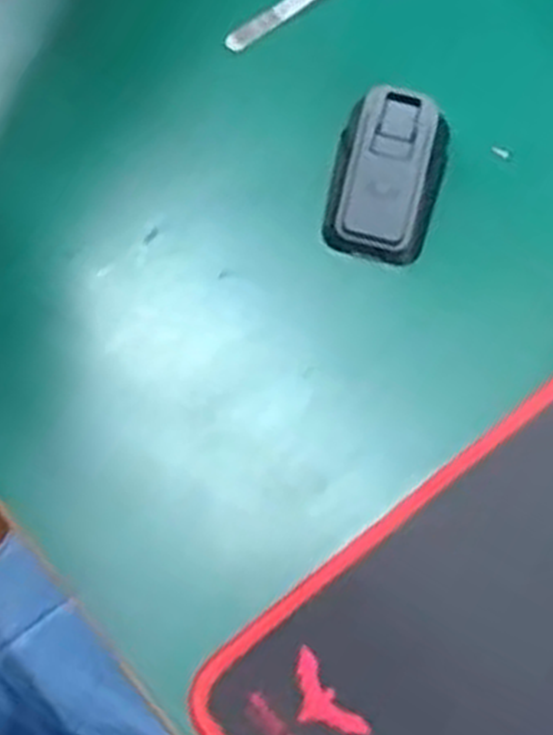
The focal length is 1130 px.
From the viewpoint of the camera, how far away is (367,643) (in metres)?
0.428

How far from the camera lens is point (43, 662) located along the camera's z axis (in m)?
0.573

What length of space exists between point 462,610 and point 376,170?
0.572ft

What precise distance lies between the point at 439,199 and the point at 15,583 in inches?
11.78

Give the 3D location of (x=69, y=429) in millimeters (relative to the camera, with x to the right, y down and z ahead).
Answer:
(-80, 24, 448)

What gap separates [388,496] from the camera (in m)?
0.440

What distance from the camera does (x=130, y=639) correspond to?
1.417 ft

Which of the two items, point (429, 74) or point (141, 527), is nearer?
point (141, 527)

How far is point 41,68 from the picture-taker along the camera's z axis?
1.616 ft

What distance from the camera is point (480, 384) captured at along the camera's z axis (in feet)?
1.470

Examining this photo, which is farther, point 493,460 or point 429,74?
point 429,74

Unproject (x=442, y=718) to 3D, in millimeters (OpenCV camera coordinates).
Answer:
(62, 130, 422)

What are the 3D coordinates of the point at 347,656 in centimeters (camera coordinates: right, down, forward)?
(2.7, 10.8, 42.8)

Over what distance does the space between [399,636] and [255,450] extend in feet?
0.295

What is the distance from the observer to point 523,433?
441 millimetres

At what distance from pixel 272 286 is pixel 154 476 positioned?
9.0 cm

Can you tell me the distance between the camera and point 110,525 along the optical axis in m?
0.440

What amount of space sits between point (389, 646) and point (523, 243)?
0.172 m

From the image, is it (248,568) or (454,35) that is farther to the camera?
(454,35)

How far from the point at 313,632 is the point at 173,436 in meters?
0.093

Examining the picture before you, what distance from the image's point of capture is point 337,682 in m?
0.426
